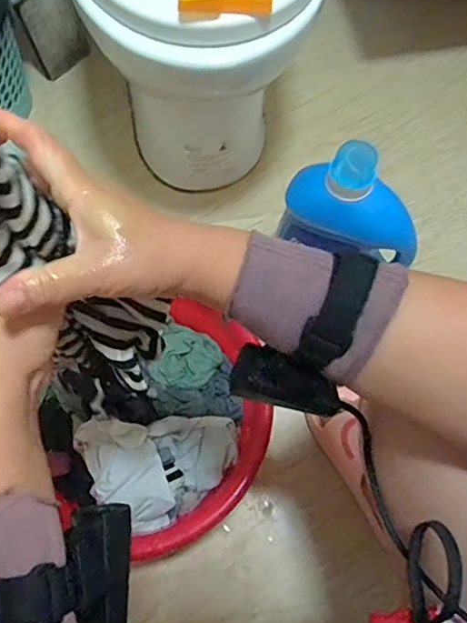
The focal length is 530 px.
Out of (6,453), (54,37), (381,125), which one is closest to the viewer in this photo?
(6,453)

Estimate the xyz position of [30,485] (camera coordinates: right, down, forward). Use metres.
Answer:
(-0.108, 0.092, 0.284)

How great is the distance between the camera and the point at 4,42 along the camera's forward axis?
33.23 inches

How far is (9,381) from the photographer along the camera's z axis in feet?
0.951

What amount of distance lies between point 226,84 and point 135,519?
0.561 metres

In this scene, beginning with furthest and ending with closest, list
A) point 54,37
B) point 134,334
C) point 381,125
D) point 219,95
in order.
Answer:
point 381,125, point 54,37, point 219,95, point 134,334

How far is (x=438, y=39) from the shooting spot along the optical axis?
1199mm

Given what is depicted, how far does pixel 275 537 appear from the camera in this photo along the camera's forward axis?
75.6cm

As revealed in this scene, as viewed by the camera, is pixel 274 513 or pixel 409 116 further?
pixel 409 116

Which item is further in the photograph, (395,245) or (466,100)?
(466,100)

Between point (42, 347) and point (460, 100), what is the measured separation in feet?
3.543

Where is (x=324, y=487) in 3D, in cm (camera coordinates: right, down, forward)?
(12.6, 24.2, 76.9)

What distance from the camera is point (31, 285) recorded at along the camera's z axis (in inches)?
10.67

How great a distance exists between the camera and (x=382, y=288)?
304 mm

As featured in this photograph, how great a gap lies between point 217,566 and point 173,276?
563 mm

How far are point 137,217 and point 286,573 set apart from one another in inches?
24.02

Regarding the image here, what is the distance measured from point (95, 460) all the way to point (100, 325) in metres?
0.388

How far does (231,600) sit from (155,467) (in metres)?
0.214

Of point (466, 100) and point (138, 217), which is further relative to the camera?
point (466, 100)

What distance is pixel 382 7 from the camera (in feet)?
3.897

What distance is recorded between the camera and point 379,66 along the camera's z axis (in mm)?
1101

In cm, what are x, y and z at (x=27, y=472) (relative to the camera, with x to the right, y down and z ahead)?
(-11.1, 8.6, 28.5)

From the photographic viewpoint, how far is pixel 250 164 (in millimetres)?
987
